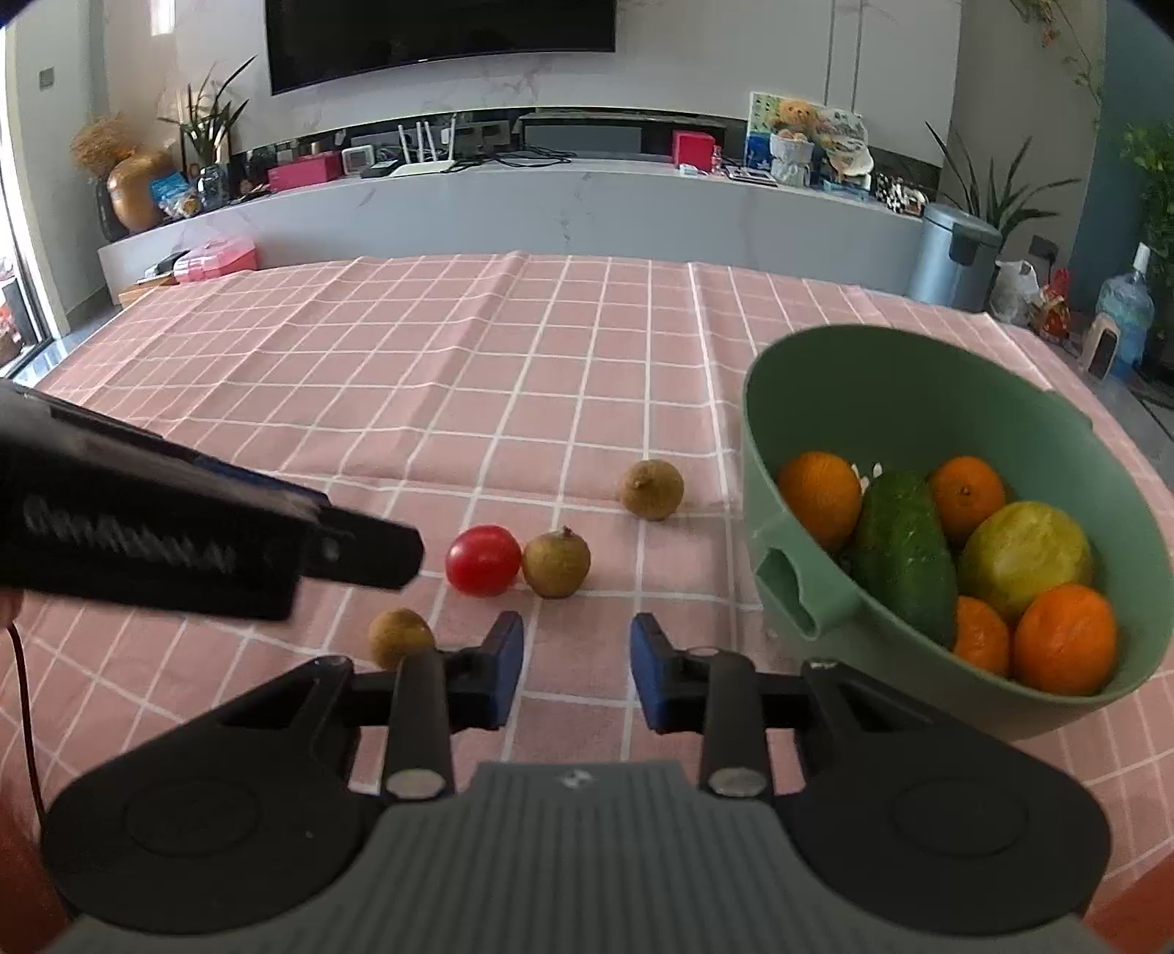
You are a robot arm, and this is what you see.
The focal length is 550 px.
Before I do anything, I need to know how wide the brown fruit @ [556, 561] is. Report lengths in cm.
~2.6cm.
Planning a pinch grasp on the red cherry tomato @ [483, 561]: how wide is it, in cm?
~2.9cm.
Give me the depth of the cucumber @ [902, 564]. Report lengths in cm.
~14.2cm.
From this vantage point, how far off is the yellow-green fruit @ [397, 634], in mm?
~175mm.
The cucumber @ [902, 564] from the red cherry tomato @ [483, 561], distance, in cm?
~14.5cm.
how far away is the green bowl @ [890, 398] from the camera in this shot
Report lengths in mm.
~237mm.
